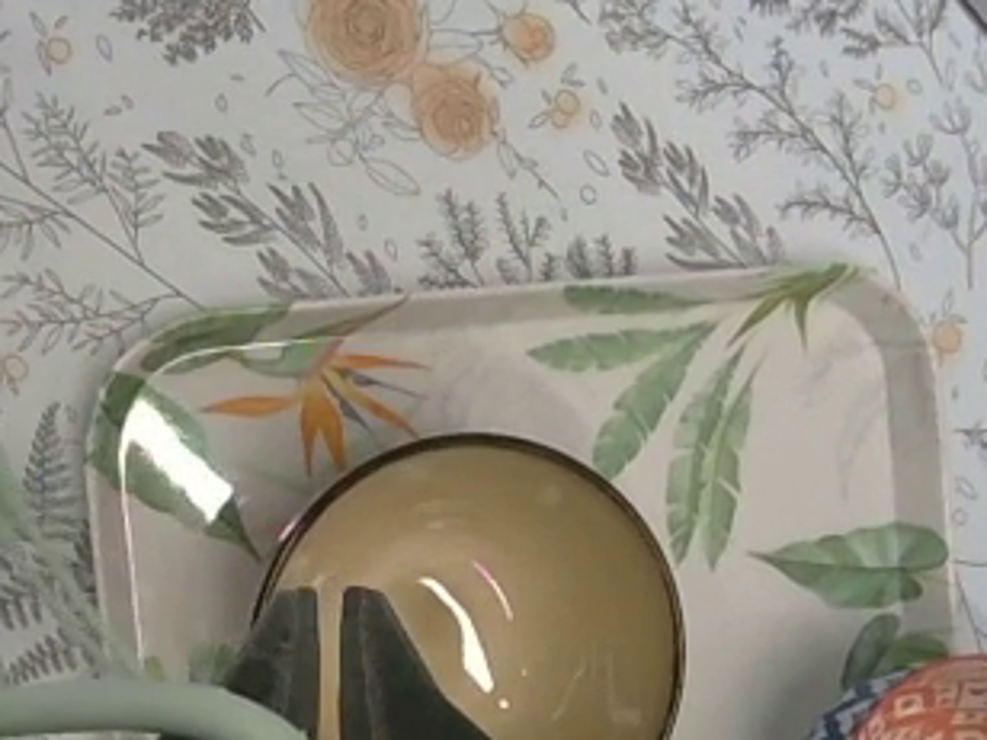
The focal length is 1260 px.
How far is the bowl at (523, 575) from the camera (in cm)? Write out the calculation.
Real size ~ 12.5 cm
Edge pixels: (275, 560), (682, 662)
Apparent size = sqrt((682 - 275)**2 + (662 - 560)**2) = 420 px
Depth = focal length * real size / apparent size = 1260 * 12.5 / 420 = 37.5 cm
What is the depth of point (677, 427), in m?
0.445
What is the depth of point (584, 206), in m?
0.438
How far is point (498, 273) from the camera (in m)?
0.431
